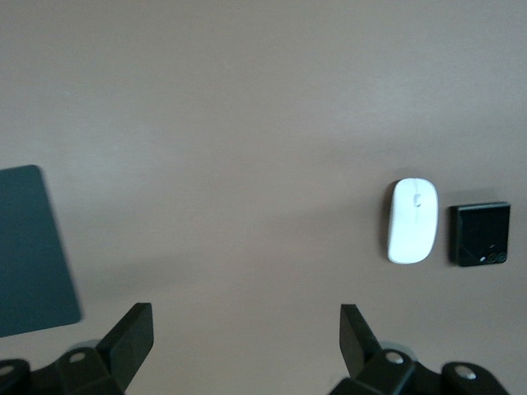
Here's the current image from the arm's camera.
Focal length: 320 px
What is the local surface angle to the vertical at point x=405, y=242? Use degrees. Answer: 80
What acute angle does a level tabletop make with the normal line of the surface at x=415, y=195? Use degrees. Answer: 73
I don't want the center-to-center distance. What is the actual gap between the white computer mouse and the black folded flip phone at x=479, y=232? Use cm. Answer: 3.2
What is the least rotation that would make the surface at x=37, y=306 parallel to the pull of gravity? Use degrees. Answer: 89
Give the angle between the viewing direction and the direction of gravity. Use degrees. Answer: 10
